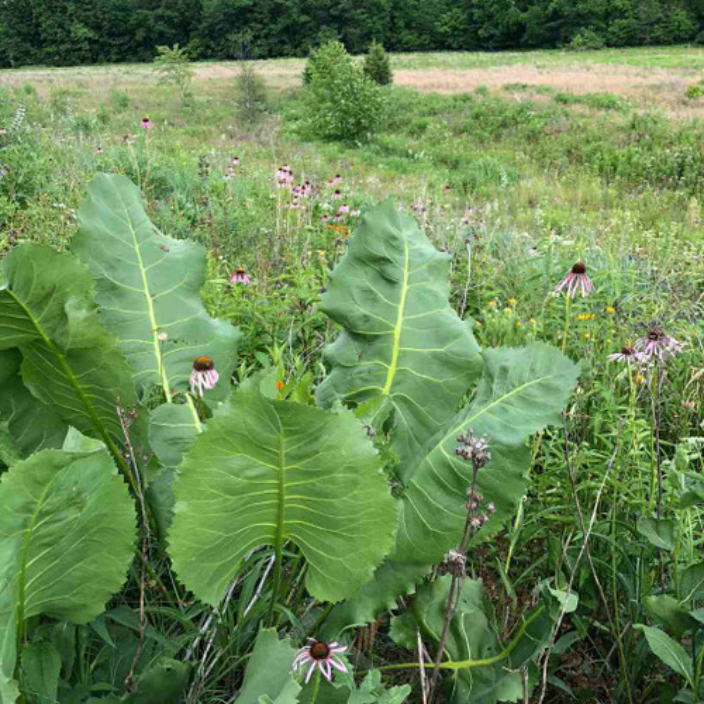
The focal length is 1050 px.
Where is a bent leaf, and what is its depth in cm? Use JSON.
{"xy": [399, 330], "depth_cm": 189.2}
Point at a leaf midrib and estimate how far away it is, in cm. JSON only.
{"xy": [148, 306], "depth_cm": 192.7}
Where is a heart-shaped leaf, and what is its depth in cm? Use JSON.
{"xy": [280, 496], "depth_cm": 151.4}
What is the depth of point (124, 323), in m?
1.92
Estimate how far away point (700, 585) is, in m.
1.72
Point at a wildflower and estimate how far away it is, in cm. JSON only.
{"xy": [320, 658], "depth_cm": 139.3}
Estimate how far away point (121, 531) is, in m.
1.49
